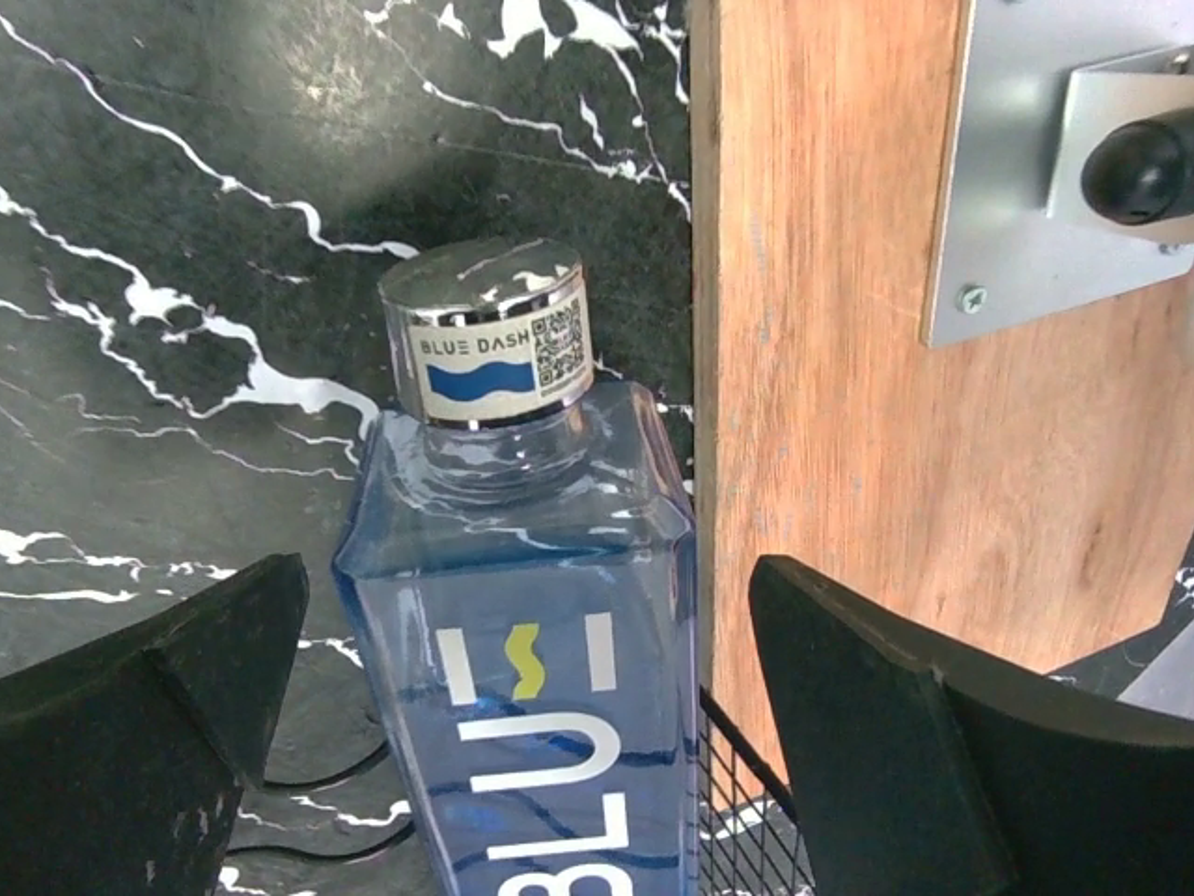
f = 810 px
Scanning upward from the bottom edge of the image, which of the silver cap at (485, 299) or the bottle at (513, 555) do you hit last?
The silver cap
Is a small leftward camera yaw a good way to centre the wooden board at (976, 475)?
No
